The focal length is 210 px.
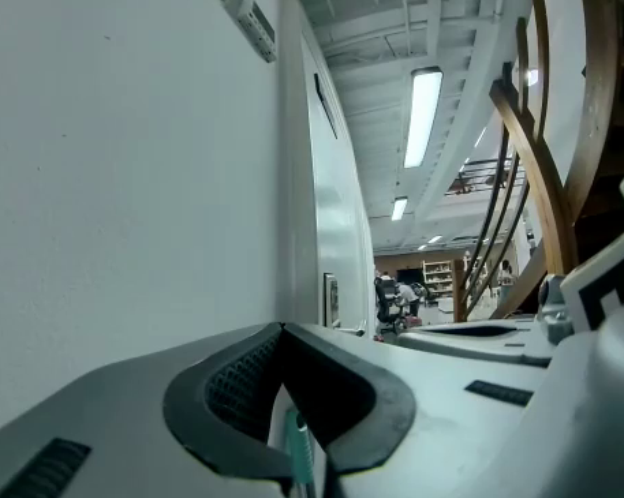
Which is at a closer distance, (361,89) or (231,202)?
(231,202)

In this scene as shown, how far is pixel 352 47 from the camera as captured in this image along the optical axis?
1027mm

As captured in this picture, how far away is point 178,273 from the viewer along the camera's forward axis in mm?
103

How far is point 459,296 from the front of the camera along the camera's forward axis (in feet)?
9.636

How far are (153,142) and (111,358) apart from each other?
0.113m

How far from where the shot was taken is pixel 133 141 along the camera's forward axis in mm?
73

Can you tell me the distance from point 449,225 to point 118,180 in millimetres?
6270

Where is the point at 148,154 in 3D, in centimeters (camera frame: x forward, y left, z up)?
(8.2, 8.7, 5.0)

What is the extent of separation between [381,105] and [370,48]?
66.9 cm

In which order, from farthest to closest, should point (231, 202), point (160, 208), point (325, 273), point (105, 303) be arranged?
point (325, 273) → point (231, 202) → point (160, 208) → point (105, 303)

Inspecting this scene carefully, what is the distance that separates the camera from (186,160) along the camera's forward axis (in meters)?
0.109

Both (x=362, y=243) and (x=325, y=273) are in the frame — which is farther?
(x=362, y=243)

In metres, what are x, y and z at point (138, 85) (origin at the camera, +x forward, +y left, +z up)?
(0.069, 0.095, 0.091)

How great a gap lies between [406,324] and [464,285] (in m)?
1.422

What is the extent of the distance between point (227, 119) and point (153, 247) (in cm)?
13.0

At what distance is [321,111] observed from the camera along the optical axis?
61.0 centimetres

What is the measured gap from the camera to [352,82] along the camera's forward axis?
1.368 m

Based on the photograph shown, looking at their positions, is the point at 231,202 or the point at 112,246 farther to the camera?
the point at 231,202

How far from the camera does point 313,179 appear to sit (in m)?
0.274

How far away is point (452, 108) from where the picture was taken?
1.637 m

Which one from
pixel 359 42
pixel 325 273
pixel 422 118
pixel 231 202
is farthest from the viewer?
pixel 422 118

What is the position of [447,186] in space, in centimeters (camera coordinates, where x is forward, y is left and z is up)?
(301.3, -221.8, 95.7)

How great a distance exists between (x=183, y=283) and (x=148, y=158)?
2.91 inches
